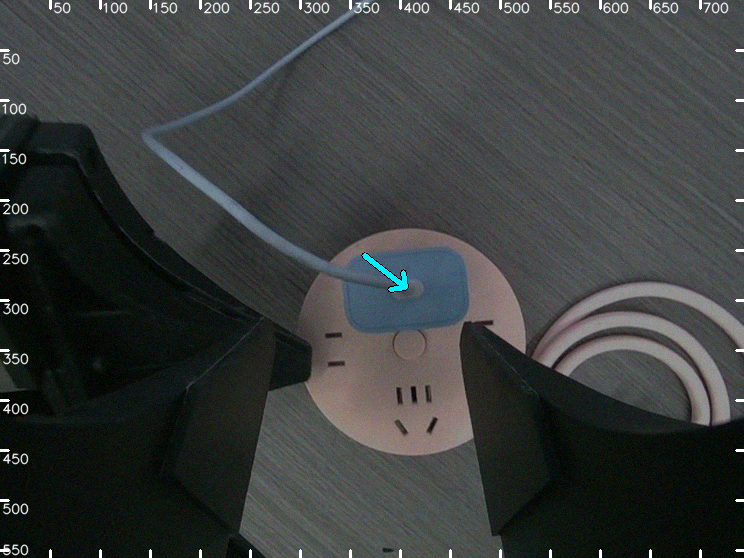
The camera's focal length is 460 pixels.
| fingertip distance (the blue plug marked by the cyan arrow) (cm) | 2.0 |
